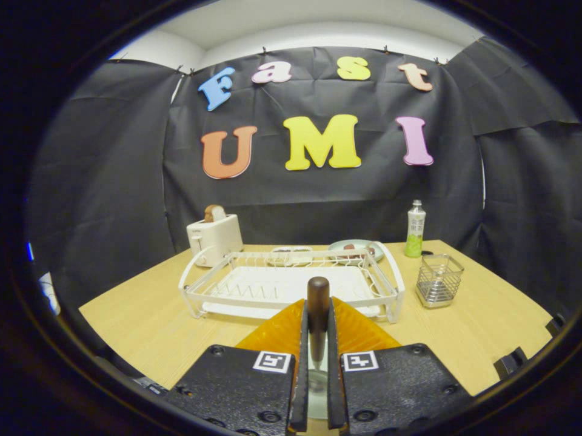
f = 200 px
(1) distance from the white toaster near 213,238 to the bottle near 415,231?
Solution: 0.650 m
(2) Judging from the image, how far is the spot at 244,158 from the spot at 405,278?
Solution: 0.879 m
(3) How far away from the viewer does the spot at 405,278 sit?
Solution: 0.426 m
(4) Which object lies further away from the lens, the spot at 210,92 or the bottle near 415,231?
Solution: the spot at 210,92
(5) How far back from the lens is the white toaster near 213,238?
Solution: 0.586 m
